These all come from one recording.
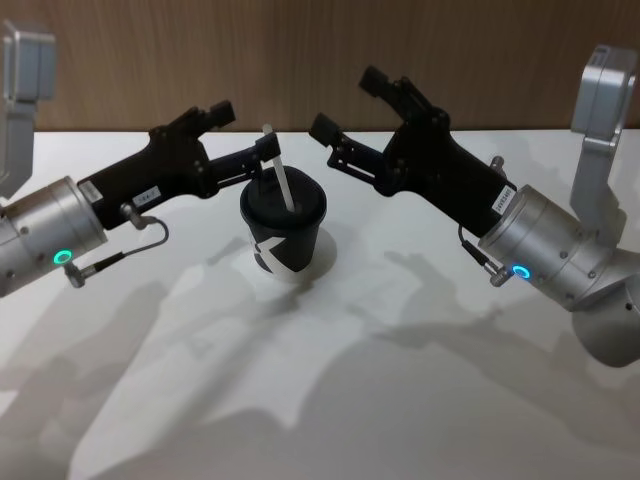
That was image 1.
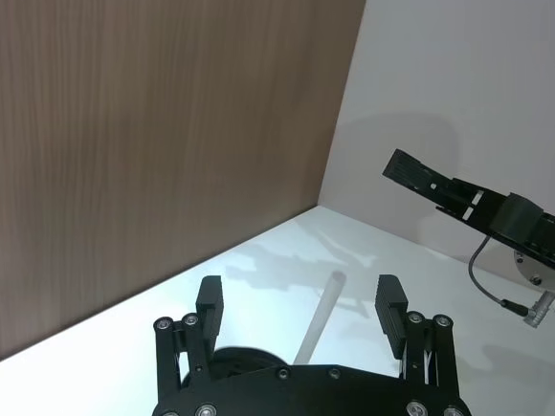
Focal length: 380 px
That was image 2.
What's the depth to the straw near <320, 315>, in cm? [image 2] 50.6
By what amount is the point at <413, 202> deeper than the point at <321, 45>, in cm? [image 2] 14.8
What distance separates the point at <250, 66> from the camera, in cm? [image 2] 49.2
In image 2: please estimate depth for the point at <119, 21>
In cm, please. 32.3
